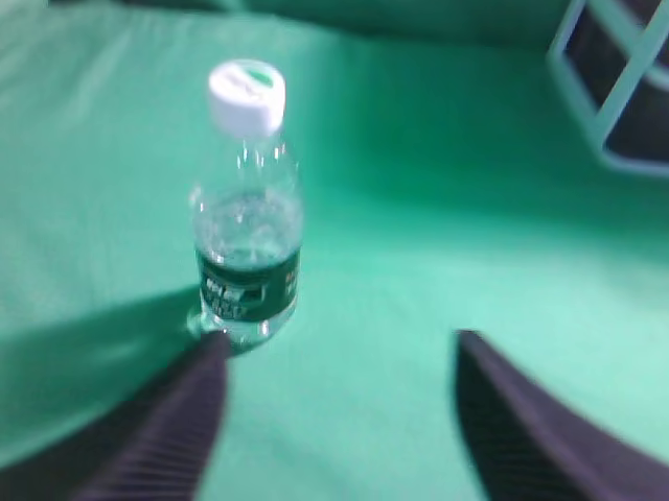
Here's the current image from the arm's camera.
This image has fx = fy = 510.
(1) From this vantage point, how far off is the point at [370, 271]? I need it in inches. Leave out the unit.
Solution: 15
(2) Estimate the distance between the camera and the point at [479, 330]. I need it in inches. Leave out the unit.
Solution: 14
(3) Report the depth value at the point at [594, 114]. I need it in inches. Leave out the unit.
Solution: 21
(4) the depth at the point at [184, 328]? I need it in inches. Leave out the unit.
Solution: 13
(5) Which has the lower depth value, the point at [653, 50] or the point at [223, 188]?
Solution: point at [223, 188]
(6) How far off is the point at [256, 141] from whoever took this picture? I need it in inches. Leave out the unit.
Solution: 9
